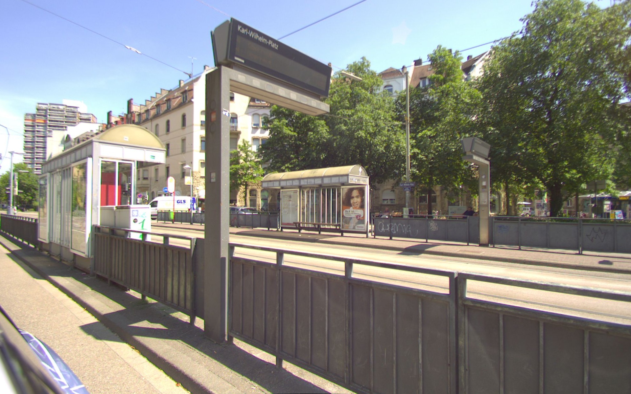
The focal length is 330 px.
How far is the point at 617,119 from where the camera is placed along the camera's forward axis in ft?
49.1

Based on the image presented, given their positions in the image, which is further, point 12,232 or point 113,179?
point 12,232

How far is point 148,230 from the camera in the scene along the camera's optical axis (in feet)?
17.4

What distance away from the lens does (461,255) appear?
9.12 meters

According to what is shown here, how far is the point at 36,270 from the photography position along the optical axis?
23.2 ft

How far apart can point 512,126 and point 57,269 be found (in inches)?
772

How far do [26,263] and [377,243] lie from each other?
981 centimetres

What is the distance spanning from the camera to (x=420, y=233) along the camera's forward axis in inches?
469

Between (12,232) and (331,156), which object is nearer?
(12,232)

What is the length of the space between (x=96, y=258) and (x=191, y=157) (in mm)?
40388

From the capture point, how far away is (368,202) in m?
13.4

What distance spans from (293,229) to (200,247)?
530cm

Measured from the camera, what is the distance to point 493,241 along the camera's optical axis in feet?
33.8

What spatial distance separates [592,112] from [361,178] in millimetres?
13132

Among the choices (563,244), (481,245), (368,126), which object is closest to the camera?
(563,244)

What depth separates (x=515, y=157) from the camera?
17.0m

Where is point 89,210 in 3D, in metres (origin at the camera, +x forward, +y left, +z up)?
(6.22, 4.19, -0.28)

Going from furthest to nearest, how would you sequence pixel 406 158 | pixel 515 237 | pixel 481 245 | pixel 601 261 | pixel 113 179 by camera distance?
pixel 406 158 → pixel 481 245 → pixel 515 237 → pixel 601 261 → pixel 113 179

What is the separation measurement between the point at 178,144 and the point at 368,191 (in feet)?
132

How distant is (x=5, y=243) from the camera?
41.2 ft

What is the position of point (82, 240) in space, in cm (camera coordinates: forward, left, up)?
(635, 442, -84)

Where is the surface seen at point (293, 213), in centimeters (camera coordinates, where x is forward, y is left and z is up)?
(1619, 84, -86)

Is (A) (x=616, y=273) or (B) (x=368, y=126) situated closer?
(A) (x=616, y=273)
